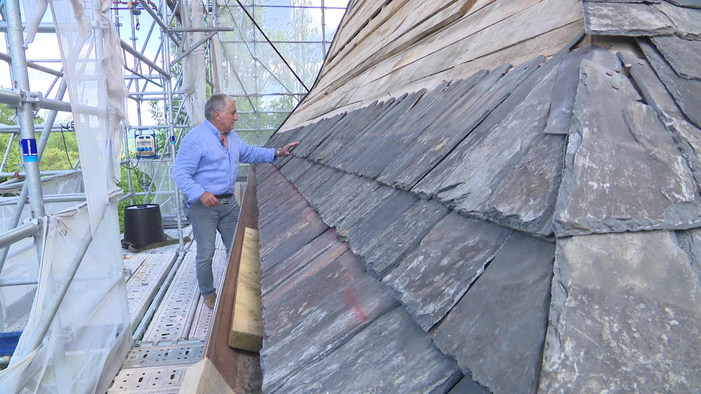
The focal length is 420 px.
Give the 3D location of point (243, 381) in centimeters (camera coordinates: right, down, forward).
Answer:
(-31, 53, 123)

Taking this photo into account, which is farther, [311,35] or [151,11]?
[311,35]

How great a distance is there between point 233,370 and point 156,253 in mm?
7592

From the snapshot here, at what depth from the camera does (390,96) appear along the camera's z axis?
214 cm

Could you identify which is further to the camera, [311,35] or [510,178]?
[311,35]

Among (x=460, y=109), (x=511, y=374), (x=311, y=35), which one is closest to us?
(x=511, y=374)

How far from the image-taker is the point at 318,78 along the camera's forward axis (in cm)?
680

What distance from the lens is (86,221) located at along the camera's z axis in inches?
135

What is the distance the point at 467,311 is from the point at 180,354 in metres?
4.33

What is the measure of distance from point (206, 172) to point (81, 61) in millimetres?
1266

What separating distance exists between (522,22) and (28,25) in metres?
2.88

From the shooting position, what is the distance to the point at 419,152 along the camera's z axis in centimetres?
118

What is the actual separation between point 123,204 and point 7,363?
10137mm

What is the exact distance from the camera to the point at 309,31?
13820 mm

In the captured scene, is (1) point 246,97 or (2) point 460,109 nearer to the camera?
(2) point 460,109

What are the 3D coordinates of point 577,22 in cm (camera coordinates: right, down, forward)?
(54, -41, 101)

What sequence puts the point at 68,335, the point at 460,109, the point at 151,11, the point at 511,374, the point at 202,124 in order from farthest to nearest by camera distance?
the point at 151,11 > the point at 202,124 > the point at 68,335 > the point at 460,109 > the point at 511,374

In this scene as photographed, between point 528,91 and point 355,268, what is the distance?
0.57m

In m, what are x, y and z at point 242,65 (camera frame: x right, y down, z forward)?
(-3.49, -4.24, 13.69)

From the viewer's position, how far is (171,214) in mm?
12211

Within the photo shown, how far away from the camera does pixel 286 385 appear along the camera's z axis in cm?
78

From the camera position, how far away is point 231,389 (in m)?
1.14

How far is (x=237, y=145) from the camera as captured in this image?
13.3 feet
